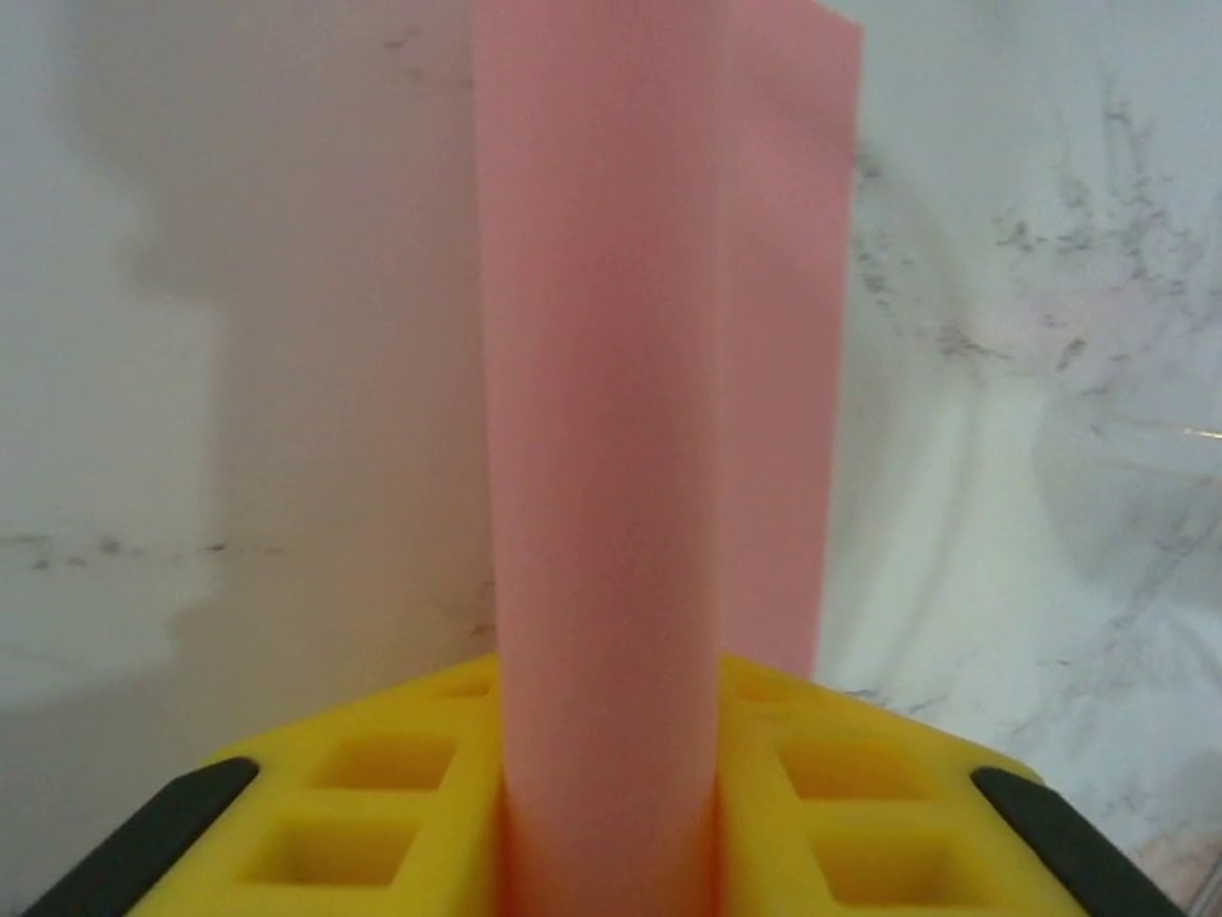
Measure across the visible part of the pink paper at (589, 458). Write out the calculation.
Actual size ≈ 1.8 cm
Edges: (491, 458), (716, 458)
Size in pixels = 716 − 491 = 225 px
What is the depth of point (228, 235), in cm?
7.1
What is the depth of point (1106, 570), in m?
0.231
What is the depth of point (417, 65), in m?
0.078
